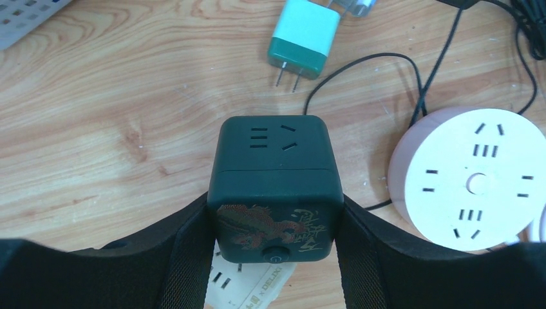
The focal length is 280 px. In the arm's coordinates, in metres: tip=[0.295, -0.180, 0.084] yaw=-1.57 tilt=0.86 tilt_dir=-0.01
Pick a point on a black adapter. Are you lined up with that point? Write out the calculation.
Black adapter: at (275, 197)
Where the gripper would land, going straight down: (276, 192)
Offset right in the image ≈ 0.000 m
Offset up in the image ≈ 0.004 m
Image right, in the arm's axes = (cos(yaw), sin(yaw)) = (cos(-1.57), sin(-1.57)) = (0.001, -1.000)
Image up, in the arm's axes = (-sin(yaw), cos(yaw)) = (1.000, 0.001)
Move = offset right × image right + offset up × image up = 0.000 × (0.001, -1.000) + 0.004 × (1.000, 0.001) = (0.004, 0.000) m
Target = tip + move = (0.295, -0.180) + (0.004, 0.000) = (0.299, -0.180) m
Length of the move = √(0.004² + 0.000²) = 0.004 m
Lined up (within 0.02 m)? 0.004 < 0.02, so yes
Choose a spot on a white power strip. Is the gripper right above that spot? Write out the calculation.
White power strip: at (245, 284)
Where the gripper would land, going straight down: (276, 192)
Offset right in the image ≈ -0.018 m
Offset up in the image ≈ -0.058 m
Image right, in the arm's axes = (cos(yaw), sin(yaw)) = (cos(-1.57), sin(-1.57)) = (0.001, -1.000)
Image up, in the arm's axes = (-sin(yaw), cos(yaw)) = (1.000, 0.001)
Move = offset right × image right + offset up × image up = -0.018 × (0.001, -1.000) + (-0.058) × (1.000, 0.001) = (-0.058, 0.018) m
Target = tip + move = (0.295, -0.180) + (-0.058, 0.018) = (0.237, -0.162) m
Length of the move = √((-0.058)² + 0.018²) = 0.061 m
Lined up (within 0.02 m)? 0.061 ≥ 0.02, so no
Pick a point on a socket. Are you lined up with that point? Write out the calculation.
Socket: at (467, 178)
Where the gripper would land, going straight down: (276, 192)
Offset right in the image ≈ 0.126 m
Offset up in the image ≈ 0.006 m
Image right, in the arm's axes = (cos(yaw), sin(yaw)) = (cos(-1.57), sin(-1.57)) = (0.001, -1.000)
Image up, in the arm's axes = (-sin(yaw), cos(yaw)) = (1.000, 0.001)
Move = offset right × image right + offset up × image up = 0.126 × (0.001, -1.000) + 0.006 × (1.000, 0.001) = (0.006, -0.126) m
Target = tip + move = (0.295, -0.180) + (0.006, -0.126) = (0.301, -0.306) m
Length of the move = √(0.006² + (-0.126)²) = 0.126 m
Lined up (within 0.02 m)? 0.126 ≥ 0.02, so no
